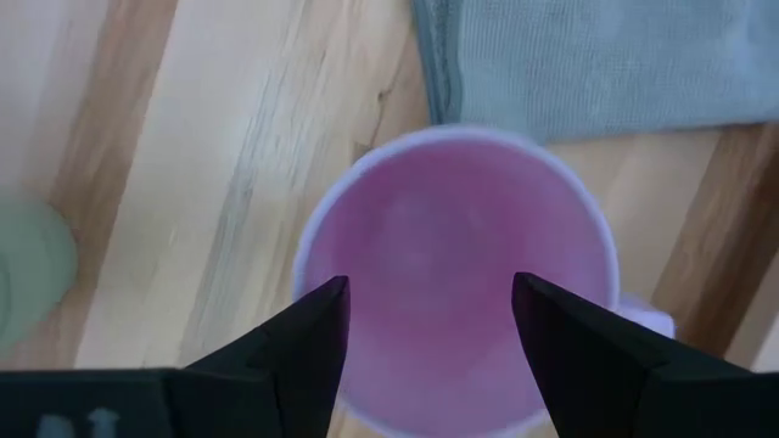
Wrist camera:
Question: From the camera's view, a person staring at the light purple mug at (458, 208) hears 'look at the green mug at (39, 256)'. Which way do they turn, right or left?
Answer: left

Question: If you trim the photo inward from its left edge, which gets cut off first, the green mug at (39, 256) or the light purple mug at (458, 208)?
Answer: the green mug

